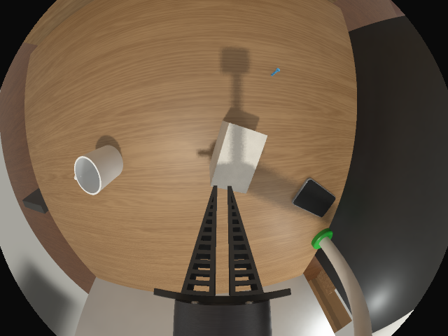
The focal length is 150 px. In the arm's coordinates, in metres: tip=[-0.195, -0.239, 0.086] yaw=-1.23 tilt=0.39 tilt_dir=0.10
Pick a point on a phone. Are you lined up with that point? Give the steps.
Phone: pixel (314, 198)
Going straight down, the gripper lands at: (219, 174)
Error right in the image: about 0.250 m
Error up in the image: about -0.111 m
Image right, in the arm's axes = (cos(yaw), sin(yaw)) = (cos(-1.23), sin(-1.23)) = (0.334, -0.942)
Image up, in the arm's axes = (-sin(yaw), cos(yaw)) = (0.942, 0.334)
Move = error right * image right + error up * image up = 0.250 * (0.334, -0.942) + (-0.111) * (0.942, 0.334) = (-0.021, -0.273) m
Target = tip + move = (-0.195, -0.239) + (-0.021, -0.273) = (-0.216, -0.512) m
Distance to move = sqrt((-0.021)^2 + (-0.273)^2) = 0.274 m
Lined up (within 0.02 m)? 0.274 >= 0.02, so no
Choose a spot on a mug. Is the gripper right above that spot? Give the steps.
Mug: pixel (104, 166)
Going straight down, the gripper lands at: (219, 174)
Error right in the image: about -0.194 m
Error up in the image: about 0.009 m
Image right, in the arm's axes = (cos(yaw), sin(yaw)) = (cos(-1.23), sin(-1.23)) = (0.334, -0.942)
Image up, in the arm's axes = (-sin(yaw), cos(yaw)) = (0.942, 0.334)
Move = error right * image right + error up * image up = -0.194 * (0.334, -0.942) + 0.009 * (0.942, 0.334) = (-0.056, 0.186) m
Target = tip + move = (-0.195, -0.239) + (-0.056, 0.186) = (-0.251, -0.053) m
Distance to move = sqrt((-0.056)^2 + 0.186^2) = 0.194 m
Lined up (within 0.02 m)? 0.194 >= 0.02, so no
